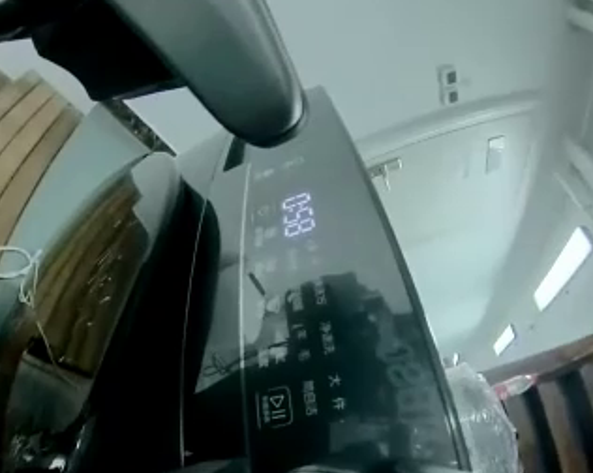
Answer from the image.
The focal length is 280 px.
Query: Next: the surface at (393, 276) or the surface at (481, 239), which is closer to the camera?
Result: The surface at (393, 276).
Query: is the surface at (428, 378) nearer to camera compared to the surface at (363, 98)
Result: Yes.
Query: Tell me the distance from the viewpoint to the surface at (580, 299). In feet, please.
Result: 6.1 feet.
